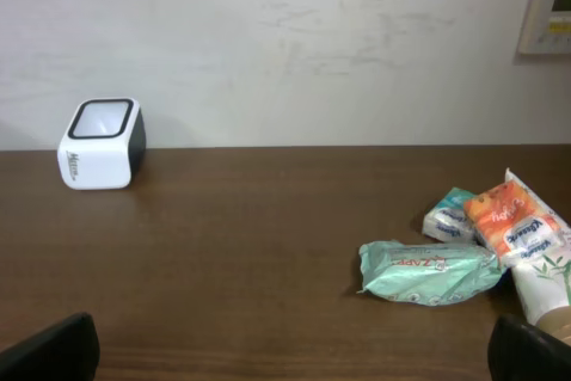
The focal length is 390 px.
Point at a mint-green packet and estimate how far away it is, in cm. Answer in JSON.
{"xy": [433, 274], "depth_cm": 31.2}
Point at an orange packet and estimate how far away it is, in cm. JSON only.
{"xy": [519, 228], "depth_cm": 32.4}
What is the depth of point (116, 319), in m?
0.320
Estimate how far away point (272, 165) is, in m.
0.570
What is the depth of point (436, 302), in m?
0.322
